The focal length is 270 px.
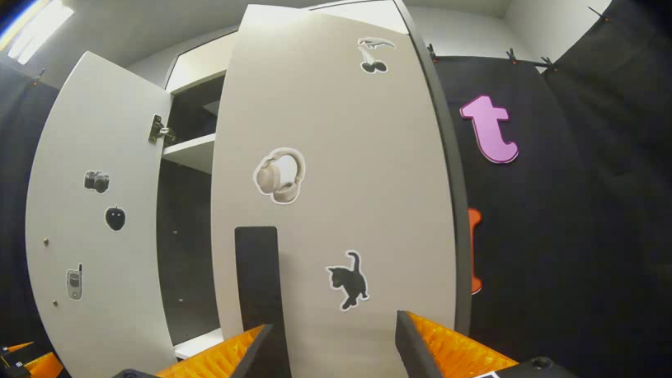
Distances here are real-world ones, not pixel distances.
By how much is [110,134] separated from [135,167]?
0.088 m

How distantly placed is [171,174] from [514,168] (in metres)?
0.987

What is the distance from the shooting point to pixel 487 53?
4.283ft

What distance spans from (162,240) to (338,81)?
45.3cm

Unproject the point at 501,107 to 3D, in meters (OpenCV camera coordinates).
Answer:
(0.616, -0.358, 0.803)

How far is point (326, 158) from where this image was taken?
0.276 metres

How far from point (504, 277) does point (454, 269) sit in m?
0.606

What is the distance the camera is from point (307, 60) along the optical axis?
299mm

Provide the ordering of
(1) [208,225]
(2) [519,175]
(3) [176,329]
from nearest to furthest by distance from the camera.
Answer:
(3) [176,329] → (1) [208,225] → (2) [519,175]

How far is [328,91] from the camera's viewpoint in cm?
29.5

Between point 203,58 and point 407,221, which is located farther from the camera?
point 203,58

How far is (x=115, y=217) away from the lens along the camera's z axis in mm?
320

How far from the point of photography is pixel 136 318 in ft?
1.013

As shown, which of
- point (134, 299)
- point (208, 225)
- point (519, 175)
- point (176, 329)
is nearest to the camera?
point (134, 299)

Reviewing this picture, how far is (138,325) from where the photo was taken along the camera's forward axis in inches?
12.02

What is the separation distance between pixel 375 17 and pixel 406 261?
463mm

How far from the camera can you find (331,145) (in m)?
0.280

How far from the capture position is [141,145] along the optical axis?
39.2cm

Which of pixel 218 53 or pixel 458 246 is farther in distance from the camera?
pixel 218 53

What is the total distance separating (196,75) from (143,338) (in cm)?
60.8

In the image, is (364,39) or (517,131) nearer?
(364,39)

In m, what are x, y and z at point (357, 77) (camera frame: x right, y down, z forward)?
(0.028, -0.161, 0.309)

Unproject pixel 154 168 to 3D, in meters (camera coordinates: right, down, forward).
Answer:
(-0.352, -0.053, 0.426)
